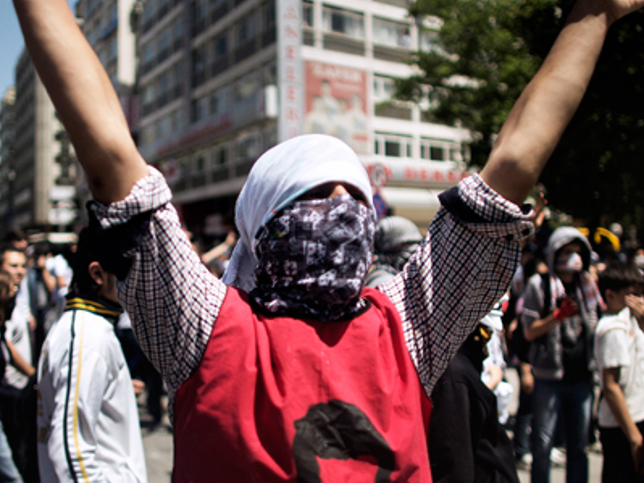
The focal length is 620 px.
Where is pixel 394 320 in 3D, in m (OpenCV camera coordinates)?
(0.15, 0.16, 1.30)

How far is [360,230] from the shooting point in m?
1.28

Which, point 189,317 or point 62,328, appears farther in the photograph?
point 62,328

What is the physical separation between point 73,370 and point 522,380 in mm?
4648

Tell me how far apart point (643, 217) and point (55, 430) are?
1321 inches

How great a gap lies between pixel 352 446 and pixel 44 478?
2.00m

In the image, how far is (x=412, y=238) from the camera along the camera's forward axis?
311cm

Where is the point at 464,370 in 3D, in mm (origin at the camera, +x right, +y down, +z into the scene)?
(509, 464, 2271)

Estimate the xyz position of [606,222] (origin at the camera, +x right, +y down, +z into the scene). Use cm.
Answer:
(903, -62, 2030)

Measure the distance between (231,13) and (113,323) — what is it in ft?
98.6

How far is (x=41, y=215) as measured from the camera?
64521 mm

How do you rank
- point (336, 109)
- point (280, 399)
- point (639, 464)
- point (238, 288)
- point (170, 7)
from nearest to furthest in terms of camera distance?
point (280, 399)
point (238, 288)
point (639, 464)
point (336, 109)
point (170, 7)

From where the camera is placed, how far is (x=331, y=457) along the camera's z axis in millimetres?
1148

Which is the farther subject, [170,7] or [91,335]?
[170,7]

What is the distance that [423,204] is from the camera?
2948 cm

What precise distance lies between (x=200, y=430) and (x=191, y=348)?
152 mm

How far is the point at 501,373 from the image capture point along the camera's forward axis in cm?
331

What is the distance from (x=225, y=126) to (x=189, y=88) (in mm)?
6766

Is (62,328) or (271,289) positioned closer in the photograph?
(271,289)

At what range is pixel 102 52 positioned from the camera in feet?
157

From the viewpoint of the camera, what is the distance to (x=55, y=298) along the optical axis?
625 cm

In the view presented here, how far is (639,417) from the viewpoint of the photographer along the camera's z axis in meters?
4.01

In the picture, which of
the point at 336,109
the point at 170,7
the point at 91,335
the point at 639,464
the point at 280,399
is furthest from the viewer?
the point at 170,7
